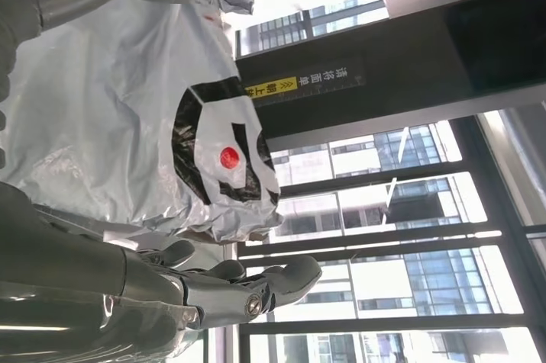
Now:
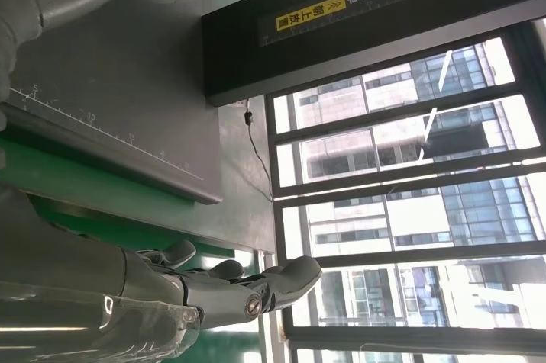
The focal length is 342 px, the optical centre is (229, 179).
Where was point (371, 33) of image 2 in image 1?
[319, 114]
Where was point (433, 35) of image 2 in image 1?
[375, 121]
